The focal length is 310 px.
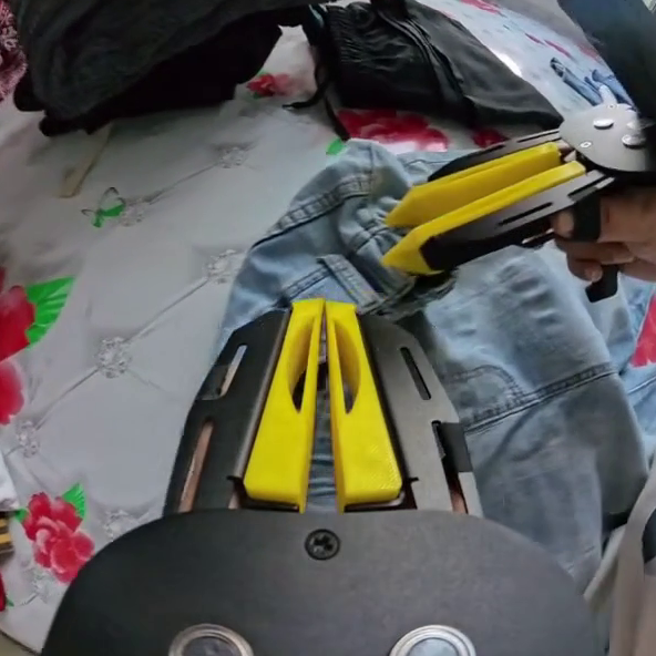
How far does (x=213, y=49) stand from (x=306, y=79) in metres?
0.144

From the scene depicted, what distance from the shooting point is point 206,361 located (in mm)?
197

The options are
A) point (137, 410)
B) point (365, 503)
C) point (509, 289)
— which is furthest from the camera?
point (509, 289)

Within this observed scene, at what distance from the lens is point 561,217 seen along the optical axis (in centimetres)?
10.7

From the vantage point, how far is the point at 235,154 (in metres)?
0.255

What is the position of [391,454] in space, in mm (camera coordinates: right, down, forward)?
(15, 30, 70)

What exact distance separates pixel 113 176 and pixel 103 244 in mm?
81

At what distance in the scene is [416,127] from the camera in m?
0.295

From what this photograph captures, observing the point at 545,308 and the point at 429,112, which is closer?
the point at 545,308

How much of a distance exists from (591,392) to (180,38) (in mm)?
417

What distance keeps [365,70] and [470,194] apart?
0.730 ft

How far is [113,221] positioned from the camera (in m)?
0.219

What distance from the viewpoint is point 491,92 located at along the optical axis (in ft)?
0.931

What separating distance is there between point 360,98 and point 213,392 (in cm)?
33.4

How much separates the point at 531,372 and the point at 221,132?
349 mm

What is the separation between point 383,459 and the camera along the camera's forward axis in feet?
0.227

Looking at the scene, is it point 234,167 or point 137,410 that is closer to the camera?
point 137,410

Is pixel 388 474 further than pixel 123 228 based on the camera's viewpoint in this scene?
No

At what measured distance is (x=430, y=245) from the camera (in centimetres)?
12.7

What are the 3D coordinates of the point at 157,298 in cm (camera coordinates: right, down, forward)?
(-12.2, -2.0, 20.4)

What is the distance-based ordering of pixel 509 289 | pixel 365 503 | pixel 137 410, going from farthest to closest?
pixel 509 289
pixel 137 410
pixel 365 503

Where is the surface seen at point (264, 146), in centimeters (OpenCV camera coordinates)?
(-6.1, -17.1, 26.1)

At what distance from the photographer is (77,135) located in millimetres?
248
